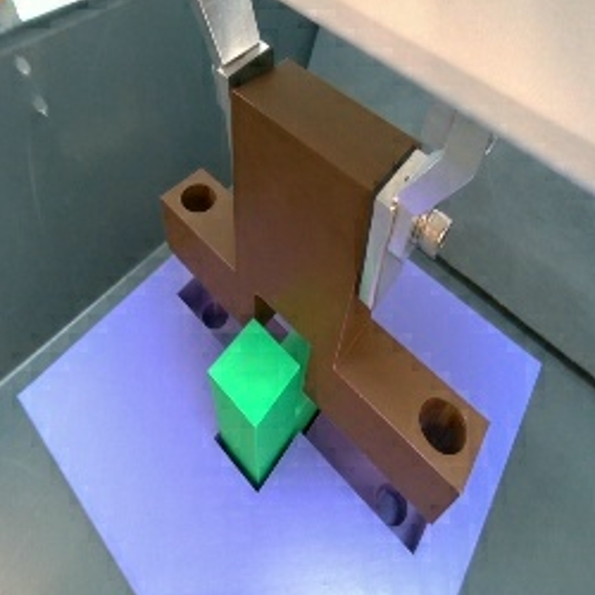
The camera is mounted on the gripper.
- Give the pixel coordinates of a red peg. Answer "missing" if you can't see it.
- missing
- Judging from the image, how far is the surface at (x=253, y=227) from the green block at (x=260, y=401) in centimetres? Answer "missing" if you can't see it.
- Roughly 5.6 centimeters.
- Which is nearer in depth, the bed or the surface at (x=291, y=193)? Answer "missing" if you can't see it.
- missing
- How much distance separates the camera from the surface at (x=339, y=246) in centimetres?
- Roughly 12.6 centimeters.
